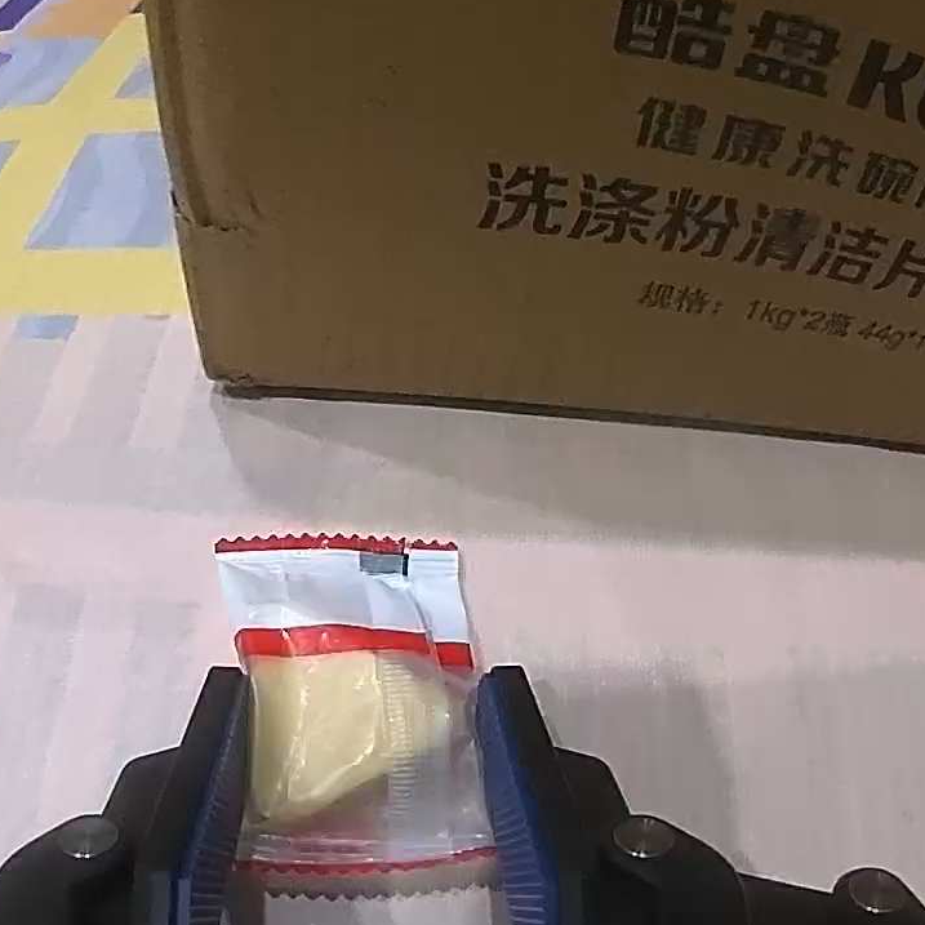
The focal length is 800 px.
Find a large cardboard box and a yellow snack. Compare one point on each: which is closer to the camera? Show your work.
Large cardboard box: pixel (648, 16), depth ≈ 8.8 cm
Yellow snack: pixel (333, 720), depth ≈ 11.5 cm
Compare the depths: 8.8 < 11.5
Closer: large cardboard box
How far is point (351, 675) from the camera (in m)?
0.118
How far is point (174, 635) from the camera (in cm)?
13.7
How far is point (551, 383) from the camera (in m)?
0.155
